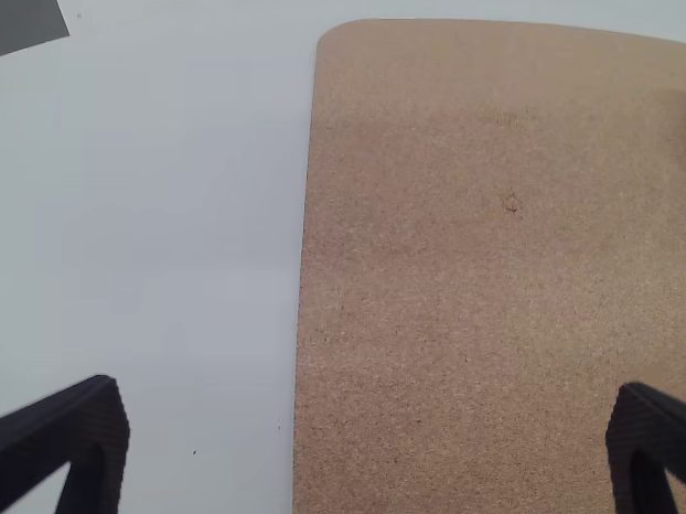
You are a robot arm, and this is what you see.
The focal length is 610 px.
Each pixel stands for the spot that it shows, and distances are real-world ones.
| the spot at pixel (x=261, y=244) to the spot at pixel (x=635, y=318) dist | 21.3 cm. |
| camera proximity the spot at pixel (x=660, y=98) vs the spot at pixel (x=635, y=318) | The spot at pixel (x=635, y=318). |
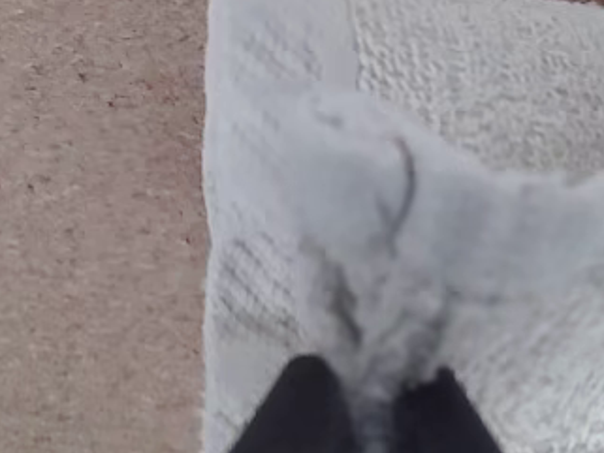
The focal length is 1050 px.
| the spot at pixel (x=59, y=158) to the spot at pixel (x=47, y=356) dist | 3.6 cm. |
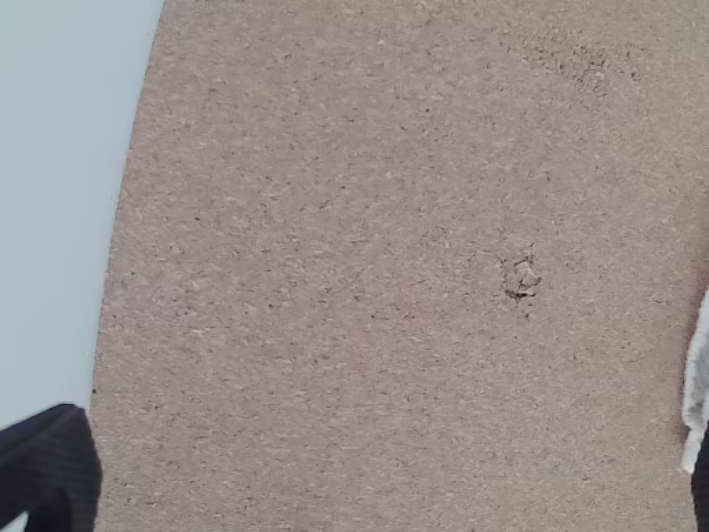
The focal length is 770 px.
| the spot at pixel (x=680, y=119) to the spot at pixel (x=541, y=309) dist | 8.1 cm. |
